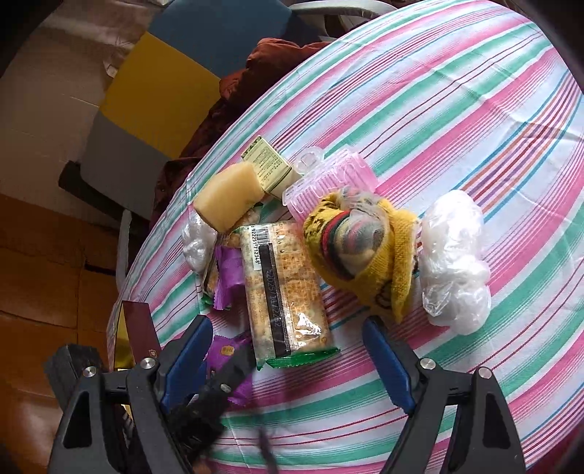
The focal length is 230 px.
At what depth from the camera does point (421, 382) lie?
62mm

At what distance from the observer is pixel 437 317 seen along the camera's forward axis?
86mm

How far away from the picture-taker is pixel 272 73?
0.285 meters

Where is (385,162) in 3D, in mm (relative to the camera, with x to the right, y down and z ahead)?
(77, -72, 152)

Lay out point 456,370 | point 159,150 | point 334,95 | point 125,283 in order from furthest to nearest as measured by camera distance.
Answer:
point 159,150 → point 125,283 → point 334,95 → point 456,370

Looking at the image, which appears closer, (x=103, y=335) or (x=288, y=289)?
(x=288, y=289)

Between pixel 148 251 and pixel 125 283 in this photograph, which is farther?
pixel 125 283

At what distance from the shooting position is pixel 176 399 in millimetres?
64

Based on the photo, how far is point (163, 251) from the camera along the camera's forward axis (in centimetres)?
35.6

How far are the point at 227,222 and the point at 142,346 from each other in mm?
259

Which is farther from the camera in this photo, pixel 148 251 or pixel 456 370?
pixel 148 251

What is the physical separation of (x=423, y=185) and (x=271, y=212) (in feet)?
0.457

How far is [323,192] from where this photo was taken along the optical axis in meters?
0.145

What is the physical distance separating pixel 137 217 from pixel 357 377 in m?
1.215

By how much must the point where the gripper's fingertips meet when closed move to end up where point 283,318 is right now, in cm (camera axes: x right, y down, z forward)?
(-0.3, 0.3, 0.5)

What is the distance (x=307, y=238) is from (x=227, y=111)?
0.578 metres

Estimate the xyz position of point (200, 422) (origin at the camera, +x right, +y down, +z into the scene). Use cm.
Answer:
(-5.3, 10.3, 10.1)

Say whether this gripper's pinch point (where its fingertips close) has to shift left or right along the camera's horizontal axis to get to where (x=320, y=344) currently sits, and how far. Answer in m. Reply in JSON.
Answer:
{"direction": "right", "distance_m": 0.019}

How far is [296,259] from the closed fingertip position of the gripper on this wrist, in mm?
40

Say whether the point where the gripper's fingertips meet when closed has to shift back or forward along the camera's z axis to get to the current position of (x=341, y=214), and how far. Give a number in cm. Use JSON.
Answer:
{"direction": "back", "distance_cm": 2.2}

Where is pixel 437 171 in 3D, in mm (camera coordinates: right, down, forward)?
(107, -59, 125)

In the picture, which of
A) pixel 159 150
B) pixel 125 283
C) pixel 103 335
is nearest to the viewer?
pixel 125 283

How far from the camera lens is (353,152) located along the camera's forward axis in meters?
0.135

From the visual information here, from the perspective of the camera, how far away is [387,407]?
109 millimetres

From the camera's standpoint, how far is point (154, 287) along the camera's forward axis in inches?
13.82

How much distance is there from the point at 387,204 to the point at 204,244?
18.3 centimetres

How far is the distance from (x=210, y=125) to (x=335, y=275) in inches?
27.93
